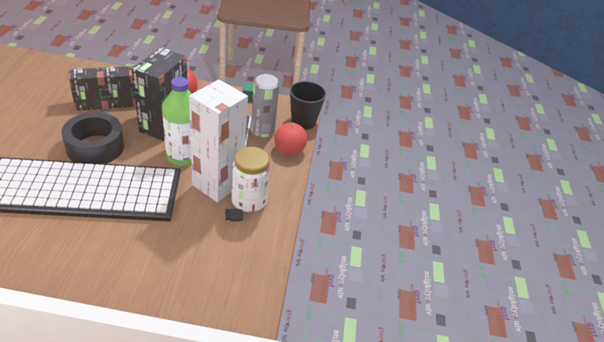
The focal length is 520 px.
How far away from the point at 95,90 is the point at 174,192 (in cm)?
32.5

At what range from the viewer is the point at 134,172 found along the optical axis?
100.1 centimetres

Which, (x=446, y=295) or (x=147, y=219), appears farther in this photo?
(x=446, y=295)

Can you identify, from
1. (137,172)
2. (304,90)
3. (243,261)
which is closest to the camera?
(243,261)

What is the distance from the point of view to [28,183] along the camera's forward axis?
947 mm

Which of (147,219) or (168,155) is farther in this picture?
(168,155)

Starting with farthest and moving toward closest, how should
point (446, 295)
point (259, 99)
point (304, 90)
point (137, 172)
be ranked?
point (446, 295) → point (304, 90) → point (259, 99) → point (137, 172)

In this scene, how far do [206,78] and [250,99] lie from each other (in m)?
1.74

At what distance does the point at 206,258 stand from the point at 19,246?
0.31 m

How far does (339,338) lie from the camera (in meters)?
1.82

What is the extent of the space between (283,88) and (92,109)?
181.0 centimetres

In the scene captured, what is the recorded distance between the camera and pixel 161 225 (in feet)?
3.06

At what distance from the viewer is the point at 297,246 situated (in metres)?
2.09

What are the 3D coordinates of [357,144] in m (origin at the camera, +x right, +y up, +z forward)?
(0.279, 0.130, 2.607)

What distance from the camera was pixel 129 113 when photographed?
1.15 meters

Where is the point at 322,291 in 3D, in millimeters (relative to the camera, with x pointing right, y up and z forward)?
(76, -450, 1949)

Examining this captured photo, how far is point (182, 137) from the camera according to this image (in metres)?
1.00

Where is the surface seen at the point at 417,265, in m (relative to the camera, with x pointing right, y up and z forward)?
(0.461, -0.378, 2.093)

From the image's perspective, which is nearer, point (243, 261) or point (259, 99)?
point (243, 261)

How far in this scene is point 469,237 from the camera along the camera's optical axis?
2236 mm

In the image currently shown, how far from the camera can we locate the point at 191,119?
903mm

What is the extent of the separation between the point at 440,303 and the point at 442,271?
0.521ft

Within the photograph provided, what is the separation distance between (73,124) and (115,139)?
9.4cm
